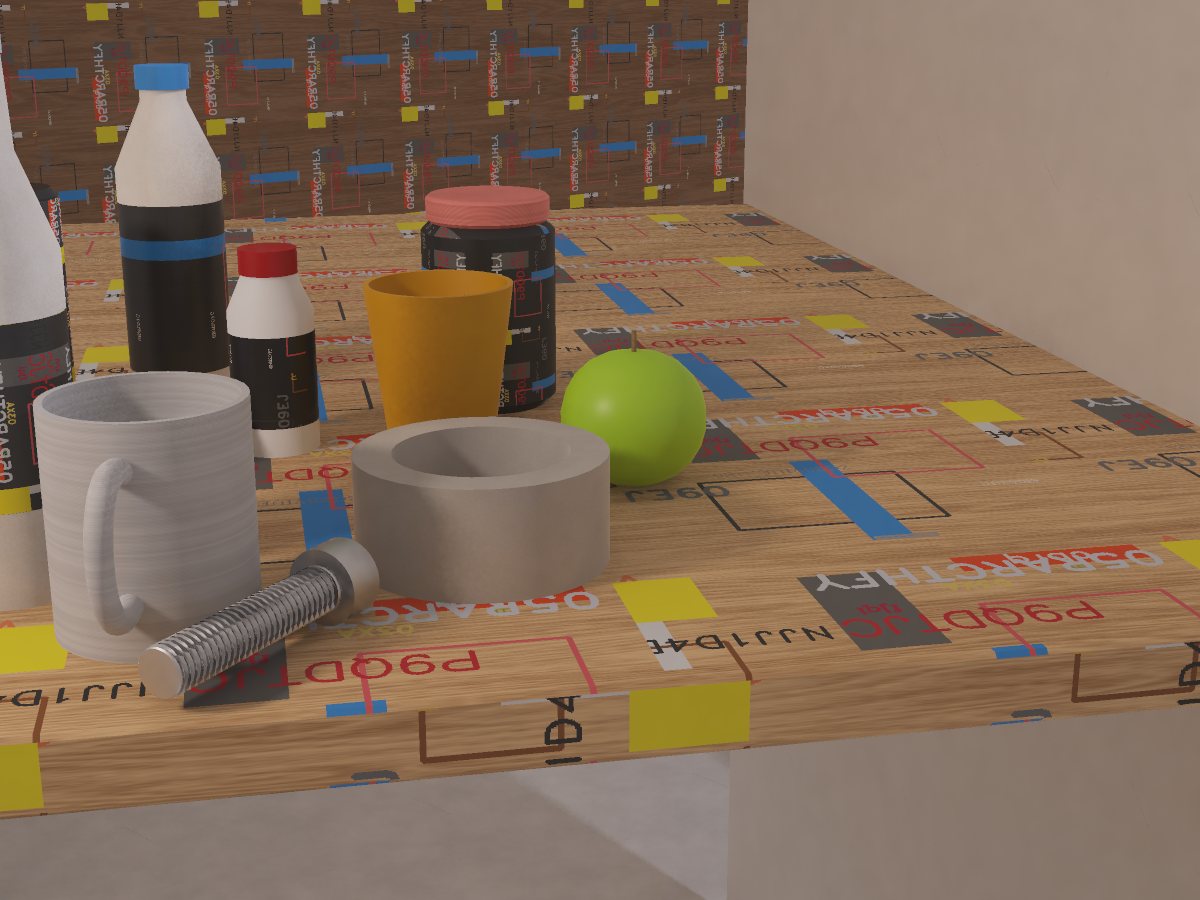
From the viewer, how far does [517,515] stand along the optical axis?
0.674 m

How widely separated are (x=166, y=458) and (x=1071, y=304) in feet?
2.156

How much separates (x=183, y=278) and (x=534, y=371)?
208 millimetres

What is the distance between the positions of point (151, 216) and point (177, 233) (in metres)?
0.017

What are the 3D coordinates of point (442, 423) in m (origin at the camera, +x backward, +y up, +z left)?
(-0.761, 0.012, 0.071)

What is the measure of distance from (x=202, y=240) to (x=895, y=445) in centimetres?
40.7

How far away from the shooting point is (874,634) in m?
0.651

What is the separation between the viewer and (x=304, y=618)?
2.076 feet

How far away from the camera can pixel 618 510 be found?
31.31 inches

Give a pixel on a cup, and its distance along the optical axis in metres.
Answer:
(438, 342), 0.839 metres

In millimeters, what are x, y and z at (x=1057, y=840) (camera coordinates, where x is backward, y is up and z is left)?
(-1137, -261, -306)

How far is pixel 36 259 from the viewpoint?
64.9 centimetres

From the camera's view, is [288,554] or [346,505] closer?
[288,554]

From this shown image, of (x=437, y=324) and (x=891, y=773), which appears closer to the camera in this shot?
(x=437, y=324)

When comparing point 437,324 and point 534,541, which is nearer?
point 534,541

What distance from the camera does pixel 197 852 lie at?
2169mm

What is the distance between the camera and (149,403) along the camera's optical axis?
0.674 m

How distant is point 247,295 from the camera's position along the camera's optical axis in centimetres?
86.0
